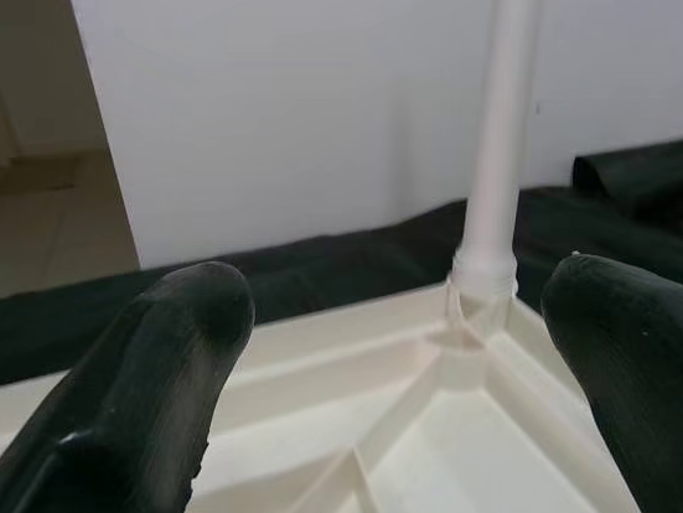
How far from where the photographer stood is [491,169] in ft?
1.115

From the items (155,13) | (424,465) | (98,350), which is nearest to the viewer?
(98,350)

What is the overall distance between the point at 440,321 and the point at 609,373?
28.0 cm

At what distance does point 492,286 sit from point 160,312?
1.018 ft

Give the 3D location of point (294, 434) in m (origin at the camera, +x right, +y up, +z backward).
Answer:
(-0.026, -0.100, -0.284)

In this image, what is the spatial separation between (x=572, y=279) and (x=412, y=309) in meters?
0.265

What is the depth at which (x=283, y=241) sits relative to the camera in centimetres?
51.3

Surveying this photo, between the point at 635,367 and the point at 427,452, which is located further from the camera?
the point at 427,452

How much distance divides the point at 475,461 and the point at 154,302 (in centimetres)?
25.5

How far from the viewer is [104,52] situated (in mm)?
416

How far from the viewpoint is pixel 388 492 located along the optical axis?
260mm

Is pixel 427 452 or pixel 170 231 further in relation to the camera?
pixel 170 231

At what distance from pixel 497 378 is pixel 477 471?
0.070 m

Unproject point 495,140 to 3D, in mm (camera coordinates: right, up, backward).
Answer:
(103, 78, -332)

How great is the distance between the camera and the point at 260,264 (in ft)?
1.644

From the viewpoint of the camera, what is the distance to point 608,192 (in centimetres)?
60.6

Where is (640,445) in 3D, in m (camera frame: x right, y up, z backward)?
(0.044, -0.028, -0.072)

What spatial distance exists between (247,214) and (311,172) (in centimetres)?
7.6

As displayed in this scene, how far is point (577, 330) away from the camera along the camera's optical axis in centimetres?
8.9

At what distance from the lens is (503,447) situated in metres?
0.289

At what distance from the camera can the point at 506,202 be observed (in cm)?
34.3

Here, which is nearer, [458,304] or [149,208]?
[458,304]

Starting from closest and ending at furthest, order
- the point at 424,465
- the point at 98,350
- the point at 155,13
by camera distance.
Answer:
1. the point at 98,350
2. the point at 424,465
3. the point at 155,13
